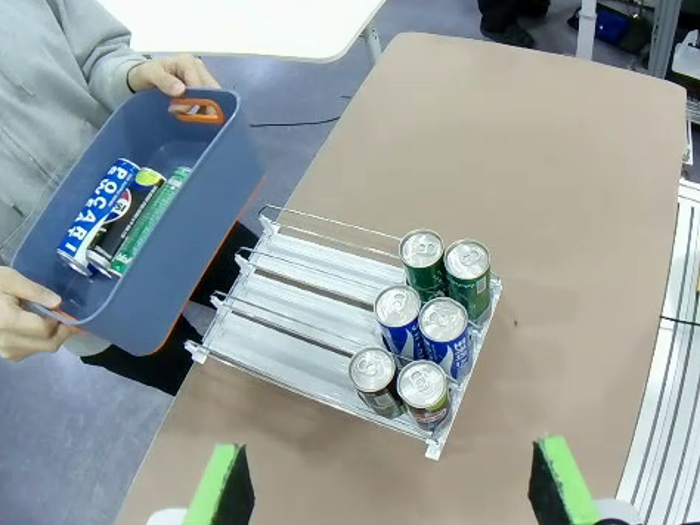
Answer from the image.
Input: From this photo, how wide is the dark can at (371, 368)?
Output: Roughly 0.041 m
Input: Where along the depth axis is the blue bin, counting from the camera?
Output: Roughly 0.514 m
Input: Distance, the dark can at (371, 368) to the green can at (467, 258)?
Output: Roughly 0.160 m
